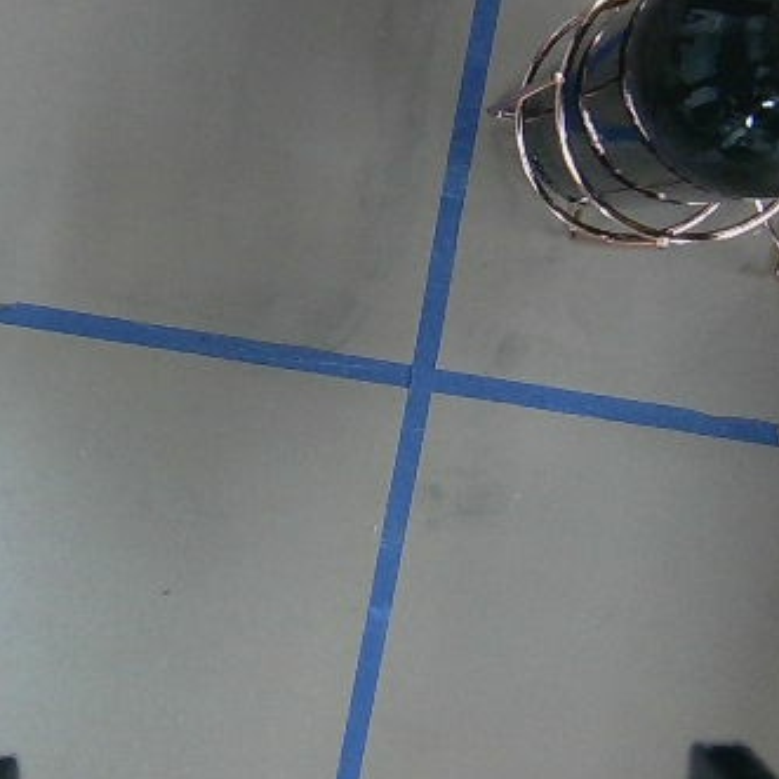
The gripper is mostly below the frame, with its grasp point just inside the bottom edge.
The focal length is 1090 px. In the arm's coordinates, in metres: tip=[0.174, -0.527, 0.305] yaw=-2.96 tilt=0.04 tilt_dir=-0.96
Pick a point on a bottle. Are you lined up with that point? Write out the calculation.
Bottle: pixel (744, 78)
Spot straight below the gripper: (309, 466)
Error right in the picture ≈ 0.109 m
Error up in the picture ≈ 0.124 m
Picture right, in the arm's axes = (cos(yaw), sin(yaw)) = (cos(-2.96), sin(-2.96)) = (-0.984, -0.181)
Picture up, in the arm's axes = (-sin(yaw), cos(yaw)) = (0.181, -0.984)
Move = error right · picture right + error up · picture up = 0.109 · (-0.984, -0.181) + 0.124 · (0.181, -0.984) = (-0.085, -0.142) m
New position = tip + move = (0.174, -0.527) + (-0.085, -0.142) = (0.089, -0.669) m
Length of the move = √((-0.085)² + (-0.142)²) = 0.165 m
Lined up (within 0.02 m)? 0.165 ≥ 0.02, so no
